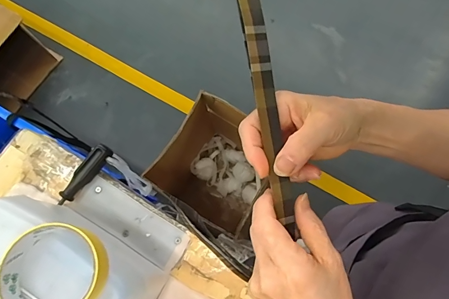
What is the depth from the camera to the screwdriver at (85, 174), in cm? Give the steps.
Edge pixels: (107, 146), (59, 205)
Real size across the line of sight ≈ 10.4 cm
Size in the image = √((107 − 59)² + (205 − 146)²) = 76 px
Focal length ≈ 330 px
Distance from the camera = focal length × real size ÷ size in the image = 330 × 10.4 ÷ 76 = 45.2 cm
